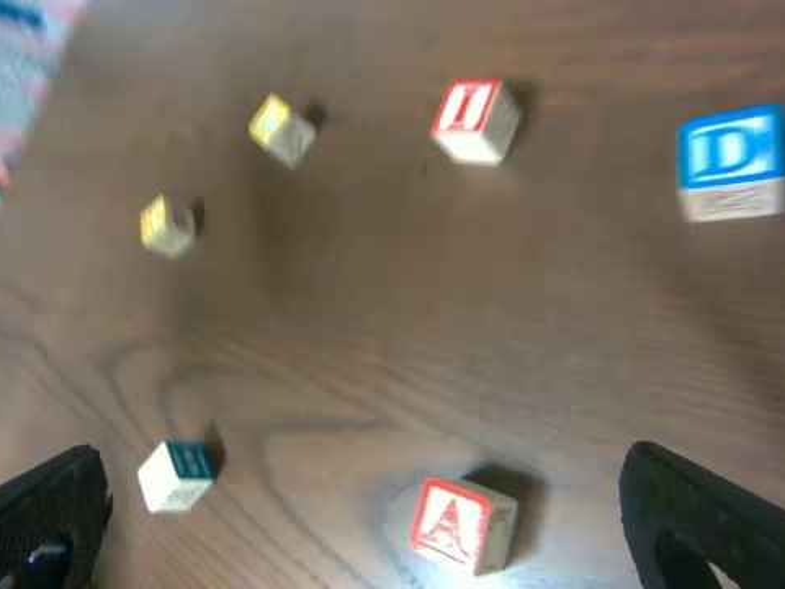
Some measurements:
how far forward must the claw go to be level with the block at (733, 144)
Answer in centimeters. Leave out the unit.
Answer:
12.0
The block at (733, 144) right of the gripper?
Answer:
Yes.
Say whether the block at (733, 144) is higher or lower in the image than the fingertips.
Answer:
Higher.
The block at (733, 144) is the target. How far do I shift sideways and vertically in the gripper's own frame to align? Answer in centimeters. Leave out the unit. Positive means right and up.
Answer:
[13.2, 4.1]
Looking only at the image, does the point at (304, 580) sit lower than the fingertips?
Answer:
Yes.
